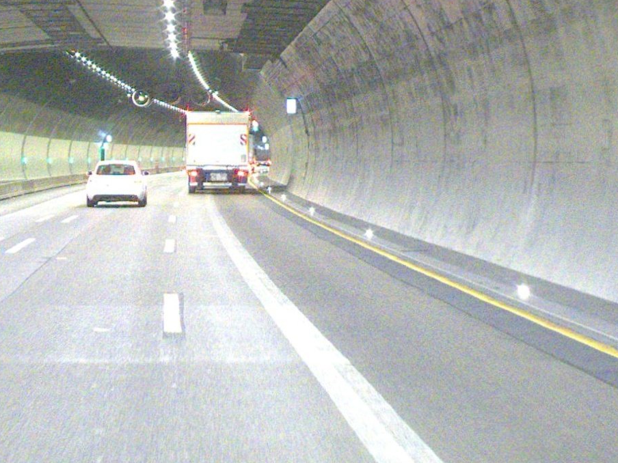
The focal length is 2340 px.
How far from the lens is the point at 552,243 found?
29169 mm

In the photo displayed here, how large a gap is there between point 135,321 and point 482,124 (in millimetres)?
17173

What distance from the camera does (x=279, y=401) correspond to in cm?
1460

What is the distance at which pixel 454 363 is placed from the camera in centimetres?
1729

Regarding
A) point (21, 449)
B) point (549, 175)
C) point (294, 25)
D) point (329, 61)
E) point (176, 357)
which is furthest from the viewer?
point (329, 61)

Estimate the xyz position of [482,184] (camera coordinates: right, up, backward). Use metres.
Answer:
(2.78, 0.76, -37.60)

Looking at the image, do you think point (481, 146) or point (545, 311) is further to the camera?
point (481, 146)

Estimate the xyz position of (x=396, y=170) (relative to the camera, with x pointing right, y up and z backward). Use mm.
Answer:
(2004, 1384, -53394)

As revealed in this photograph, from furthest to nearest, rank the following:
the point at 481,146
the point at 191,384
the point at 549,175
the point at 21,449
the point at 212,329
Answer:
the point at 481,146 > the point at 549,175 > the point at 212,329 > the point at 191,384 > the point at 21,449

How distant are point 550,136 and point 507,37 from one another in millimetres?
2838

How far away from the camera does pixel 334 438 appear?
12.8m

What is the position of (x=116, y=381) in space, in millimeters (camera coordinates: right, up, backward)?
(-1294, -1003, -15740)

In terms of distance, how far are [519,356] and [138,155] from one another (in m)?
55.1

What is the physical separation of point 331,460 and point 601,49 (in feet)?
50.5

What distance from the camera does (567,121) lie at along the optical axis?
29424 millimetres

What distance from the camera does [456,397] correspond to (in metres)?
14.9

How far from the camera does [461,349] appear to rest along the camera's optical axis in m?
18.6

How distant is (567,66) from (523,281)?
320 centimetres

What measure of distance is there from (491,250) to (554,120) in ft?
13.8

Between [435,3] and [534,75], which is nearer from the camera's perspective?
[534,75]

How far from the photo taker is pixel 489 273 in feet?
95.2

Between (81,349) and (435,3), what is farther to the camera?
(435,3)

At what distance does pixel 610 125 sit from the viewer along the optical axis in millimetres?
26369
